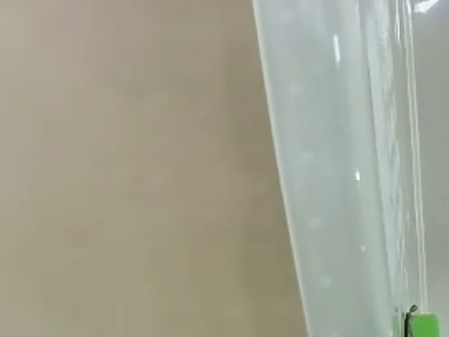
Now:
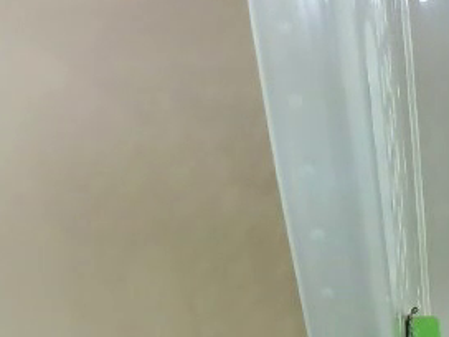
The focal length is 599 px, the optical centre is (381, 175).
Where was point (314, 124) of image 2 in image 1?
moved
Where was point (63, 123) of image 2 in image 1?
out of view
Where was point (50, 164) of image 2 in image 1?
out of view
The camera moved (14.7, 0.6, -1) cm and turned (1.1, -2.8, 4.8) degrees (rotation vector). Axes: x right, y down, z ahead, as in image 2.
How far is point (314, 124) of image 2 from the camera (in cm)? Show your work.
Match in image 1: it moved, so can't triangulate
Depth by eye ≈ 8.8 cm
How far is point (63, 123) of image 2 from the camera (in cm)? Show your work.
Match in image 1: out of view, so can't triangulate
Depth by eye ≈ 18.4 cm
